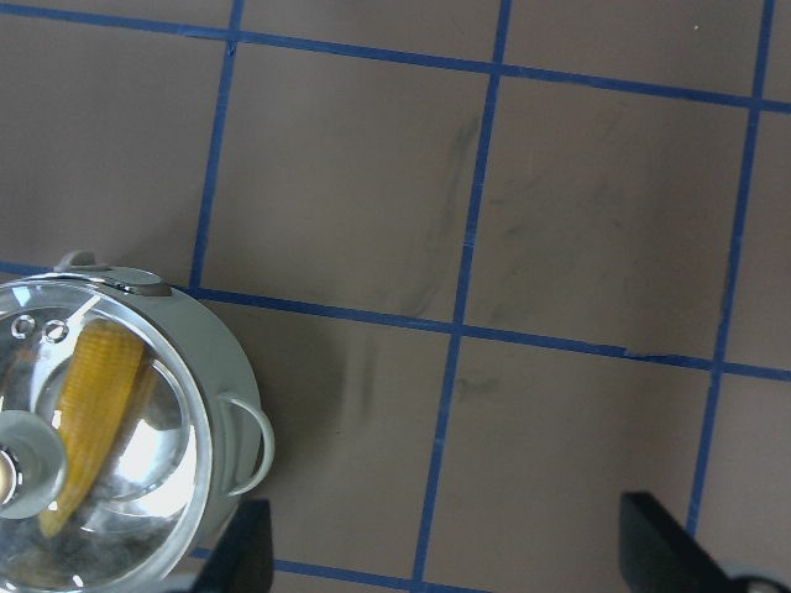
For the pot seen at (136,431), what's the left/right correction for the gripper?
23.5 cm left.
For the corn seen at (97,389), what's the left/right correction for the gripper?
24.2 cm left.
Along the direction of approach, how far does the pot lie ahead of the tips?
31.9 cm.
The corn seen at (97,389) — how far ahead of the fingertips along the approach axis?
27.2 cm.
